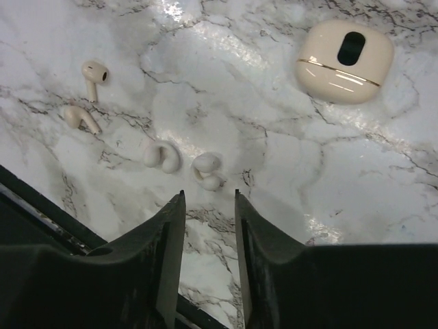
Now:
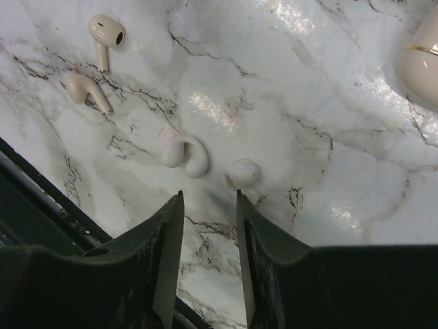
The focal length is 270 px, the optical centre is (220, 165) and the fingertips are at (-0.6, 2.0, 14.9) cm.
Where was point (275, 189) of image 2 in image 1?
[232, 173]
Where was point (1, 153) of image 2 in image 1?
[1, 186]
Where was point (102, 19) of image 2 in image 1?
[91, 63]
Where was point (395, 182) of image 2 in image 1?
[314, 154]
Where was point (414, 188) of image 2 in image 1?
[327, 156]
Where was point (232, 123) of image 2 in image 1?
[193, 128]
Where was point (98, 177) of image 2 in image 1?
[91, 188]
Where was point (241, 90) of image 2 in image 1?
[197, 103]
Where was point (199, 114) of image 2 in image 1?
[168, 125]
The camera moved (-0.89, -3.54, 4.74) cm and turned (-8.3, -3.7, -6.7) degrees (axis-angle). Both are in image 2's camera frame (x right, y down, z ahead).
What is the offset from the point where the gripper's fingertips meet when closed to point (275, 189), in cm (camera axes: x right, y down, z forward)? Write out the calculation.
Same point in image 1: (232, 173)
Lens distortion: small
With the camera's turn undone = (232, 173) rotated by (8.3, 3.7, 6.7) degrees = (251, 136)
Shift in y = 136 − 189 = -53 px
Pixels from centre = 136 − 165 = -29 px
Depth = (focal length × move down − pixels from centre × move ahead) / shift = (270 × (-3.54) − (-29) × 4.74) / (-53) = (-955.8 − (-137.46)) / (-53) = -818.34 / (-53) = 15.4 cm
Right of the camera = (x − centre x) × depth / focal length = (275 − 220) × 15.4 / 270 = 3.1 cm
Down from the camera = (y − centre y) × depth / focal length = (189 − 165) × 15.4 / 270 = 1.4 cm
From the fingertips = (right, down, depth) − fingertips = (3.1, 1.4, 15.4) − (-0.6, 2.0, 14.9) = (3.7, -0.6, 0.5) cm
Would closing now pinch that exact spot? maybe
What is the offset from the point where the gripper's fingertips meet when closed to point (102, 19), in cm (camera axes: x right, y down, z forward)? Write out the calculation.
Same point in image 1: (91, 63)
Lens distortion: small
With the camera's turn undone = (91, 63) rotated by (8.3, 3.7, 6.7) degrees = (119, 5)
Shift in x = 119 − 102 = 17 px
Pixels from centre = 119 − 220 = -101 px
Depth = (focal length × move right − pixels from centre × move ahead) / shift = (270 × (-0.89) − (-101) × 4.74) / 17 = (-240.3 − (-478.74)) / 17 = 238.44 / 17 = 14.0 cm
Right of the camera ≈ -6.3 cm
Down from the camera ≈ -7.7 cm
From the fingertips = (right, down, depth) − fingertips = (-6.3, -7.7, 14.0) − (-0.6, 2.0, 14.9) = (-5.7, -9.7, -0.9) cm
Would closing now pinch that exact spot? no
